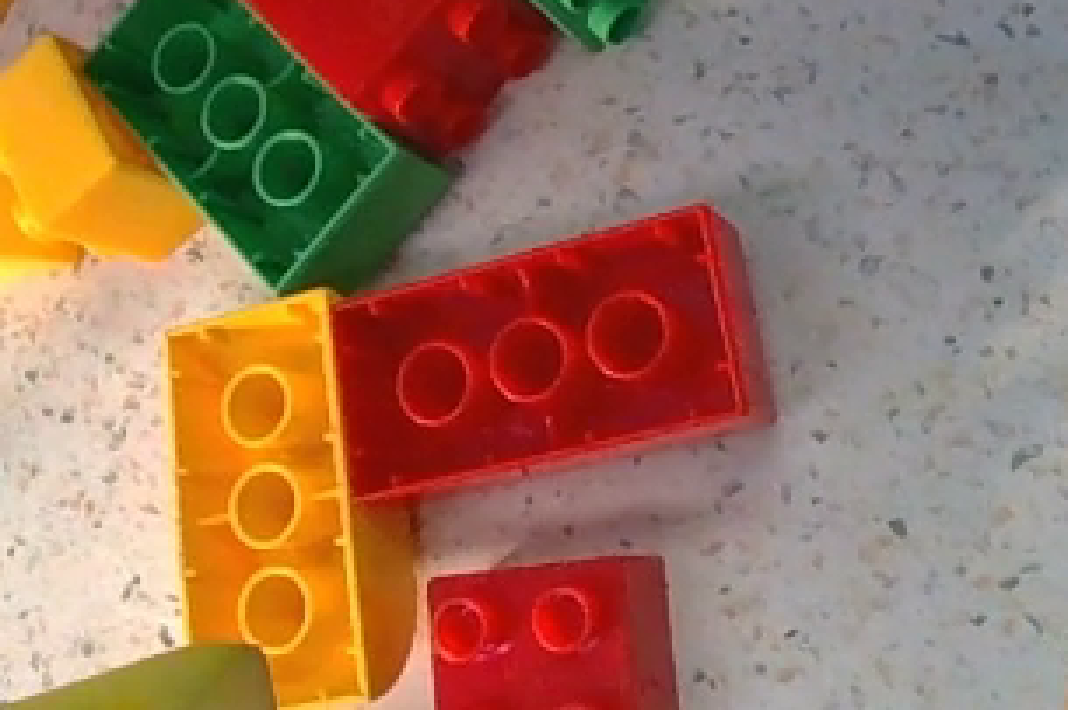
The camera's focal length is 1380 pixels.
**What size is the small yellow studded plastic brick at 89,183 along its longest edge? Tell me briefly.**
That's around 4 cm.

**From this photo, how wide is the small yellow studded plastic brick at 89,183? Tell me briefly.**
I'd estimate 2 cm.

**If I'm looking through this camera, how far away is the small yellow studded plastic brick at 89,183? Tell me briefly.**
Roughly 23 cm from the viewpoint.

